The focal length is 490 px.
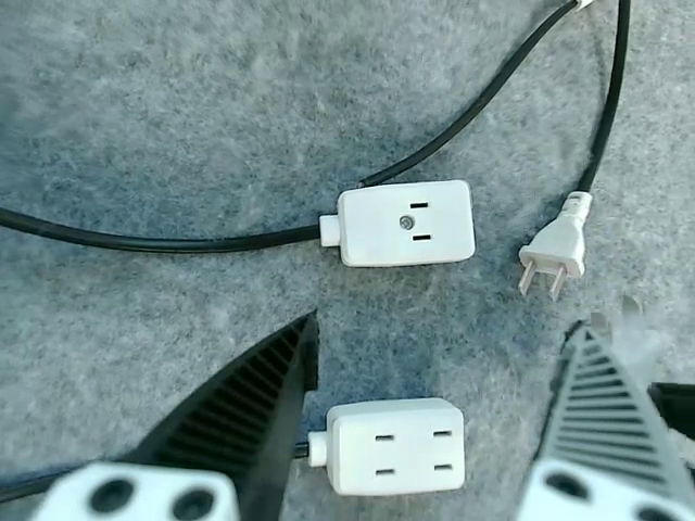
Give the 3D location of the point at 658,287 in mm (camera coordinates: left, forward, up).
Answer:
(-132, 210, -11)

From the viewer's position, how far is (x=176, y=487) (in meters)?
0.075

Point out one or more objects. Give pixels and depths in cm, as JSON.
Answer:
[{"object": "outlet socket", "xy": [395, 445], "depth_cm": 17.3}]

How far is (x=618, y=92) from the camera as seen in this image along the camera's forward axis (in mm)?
236

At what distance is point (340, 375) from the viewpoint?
0.197 metres

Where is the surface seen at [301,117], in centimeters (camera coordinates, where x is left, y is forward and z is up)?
(2.2, 22.7, 6.6)

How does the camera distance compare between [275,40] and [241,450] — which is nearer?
[241,450]

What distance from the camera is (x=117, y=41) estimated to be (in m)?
0.232

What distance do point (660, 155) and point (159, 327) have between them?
9.27 inches

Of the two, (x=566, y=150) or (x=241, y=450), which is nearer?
(x=241, y=450)

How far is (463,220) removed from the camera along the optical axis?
0.192 metres

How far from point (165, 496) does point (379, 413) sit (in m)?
0.113

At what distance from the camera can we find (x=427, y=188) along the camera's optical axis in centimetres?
19.3

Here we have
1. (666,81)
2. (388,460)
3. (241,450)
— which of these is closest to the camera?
(241,450)

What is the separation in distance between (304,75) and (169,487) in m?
0.200

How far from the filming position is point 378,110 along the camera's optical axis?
8.94 inches

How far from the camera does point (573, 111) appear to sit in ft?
0.776

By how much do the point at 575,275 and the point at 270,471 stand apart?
16.3cm
